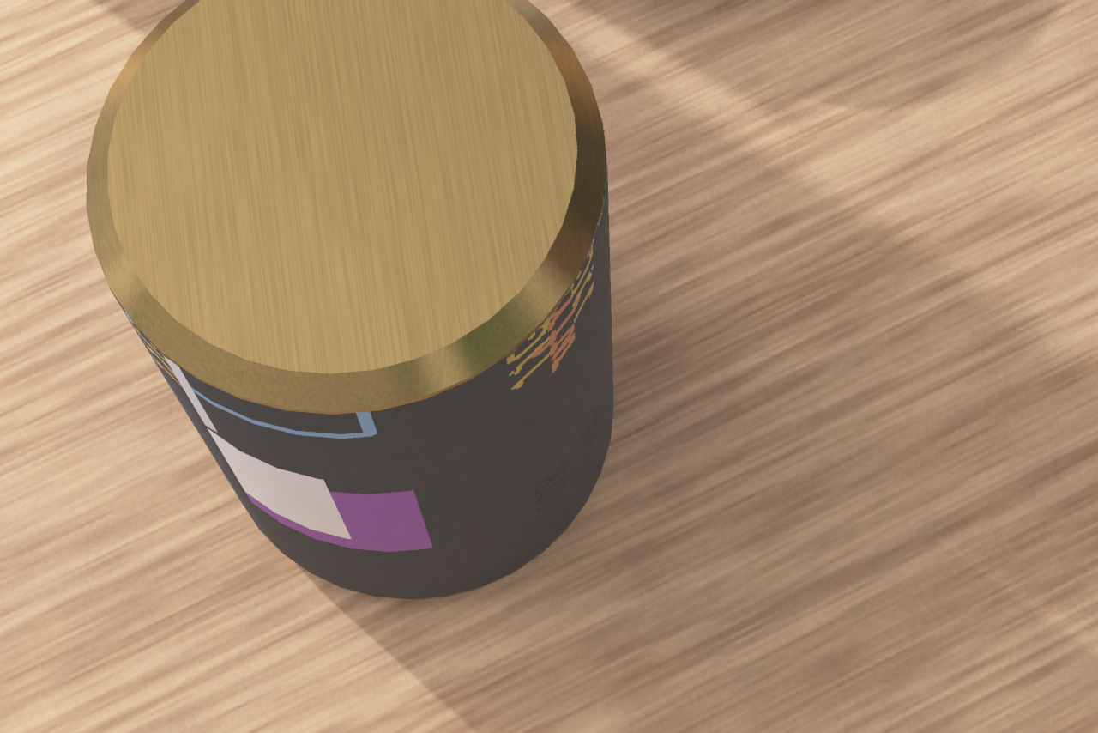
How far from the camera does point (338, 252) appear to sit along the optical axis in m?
0.28

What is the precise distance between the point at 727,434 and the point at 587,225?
0.11 metres

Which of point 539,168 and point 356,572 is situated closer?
point 539,168

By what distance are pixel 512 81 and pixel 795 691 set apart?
0.14m

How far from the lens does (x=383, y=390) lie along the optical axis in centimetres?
27.1

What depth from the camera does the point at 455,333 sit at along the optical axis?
271mm

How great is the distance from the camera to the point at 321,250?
0.905 ft

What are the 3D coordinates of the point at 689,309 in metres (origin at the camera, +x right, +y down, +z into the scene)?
(0.027, -0.011, 0.389)

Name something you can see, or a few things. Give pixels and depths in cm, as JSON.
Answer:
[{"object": "can", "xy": [371, 273], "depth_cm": 27.4}]

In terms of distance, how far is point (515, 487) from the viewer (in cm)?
32.6

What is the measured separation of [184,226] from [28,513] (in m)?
0.12

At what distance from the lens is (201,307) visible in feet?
0.90

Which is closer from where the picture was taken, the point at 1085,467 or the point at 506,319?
the point at 506,319

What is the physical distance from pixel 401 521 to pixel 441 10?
82mm

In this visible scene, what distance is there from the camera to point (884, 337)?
1.265 feet

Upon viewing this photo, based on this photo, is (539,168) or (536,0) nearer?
(539,168)

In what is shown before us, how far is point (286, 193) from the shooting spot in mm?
279

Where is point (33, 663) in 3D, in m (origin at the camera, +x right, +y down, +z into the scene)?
(-0.095, 0.054, 0.369)
